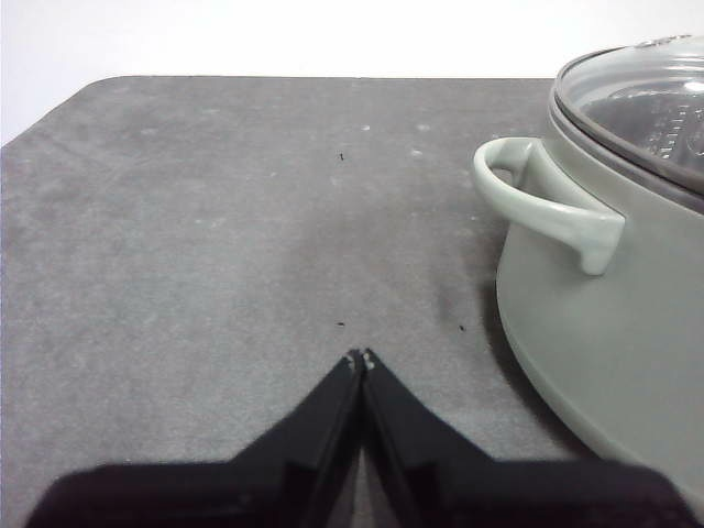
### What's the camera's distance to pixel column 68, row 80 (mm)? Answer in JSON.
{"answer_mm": 722}

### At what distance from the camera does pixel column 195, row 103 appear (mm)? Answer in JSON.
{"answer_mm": 621}

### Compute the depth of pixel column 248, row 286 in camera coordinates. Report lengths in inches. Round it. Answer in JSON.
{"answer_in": 13}

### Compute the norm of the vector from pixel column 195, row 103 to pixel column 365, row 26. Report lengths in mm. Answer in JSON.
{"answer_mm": 261}

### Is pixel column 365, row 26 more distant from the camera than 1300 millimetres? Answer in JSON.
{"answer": false}

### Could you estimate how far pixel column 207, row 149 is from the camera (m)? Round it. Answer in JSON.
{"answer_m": 0.51}

